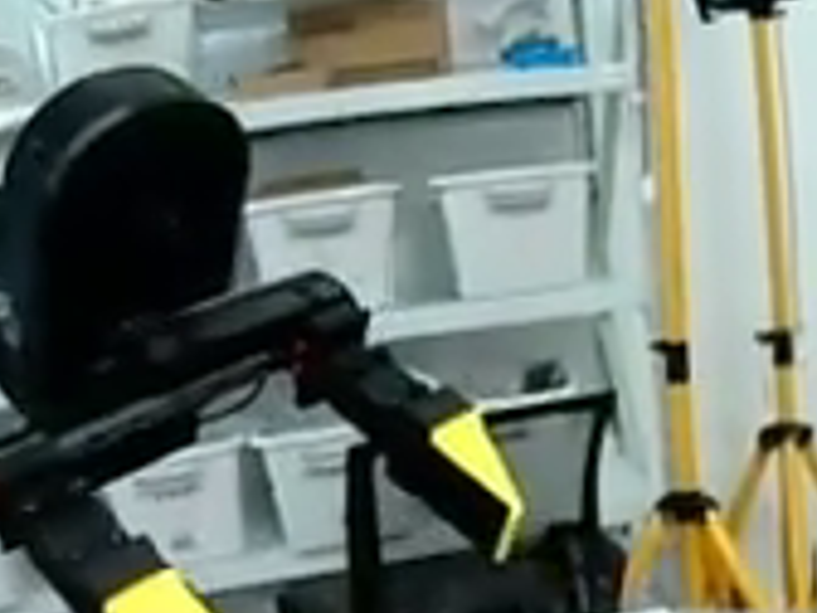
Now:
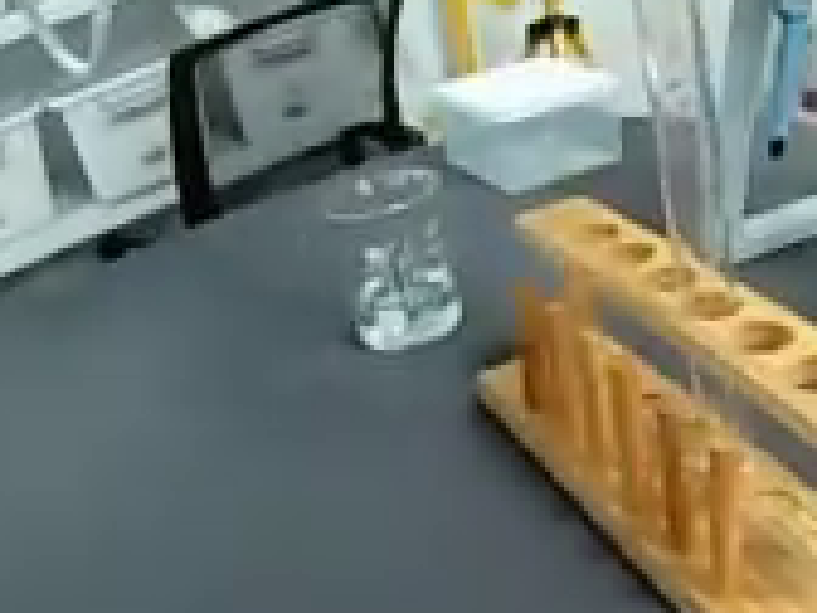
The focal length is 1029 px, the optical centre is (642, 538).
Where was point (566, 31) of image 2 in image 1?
[798, 443]
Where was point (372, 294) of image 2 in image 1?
out of view
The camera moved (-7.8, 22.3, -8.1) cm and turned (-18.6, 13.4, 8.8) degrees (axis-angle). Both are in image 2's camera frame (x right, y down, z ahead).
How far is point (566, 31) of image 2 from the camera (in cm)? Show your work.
Match in image 1: (798, 443)
Lens distortion: too large to triangulate
Depth ~ 204.9 cm
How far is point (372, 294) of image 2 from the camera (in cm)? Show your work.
Match in image 1: out of view, so can't triangulate
Depth ~ 51.6 cm
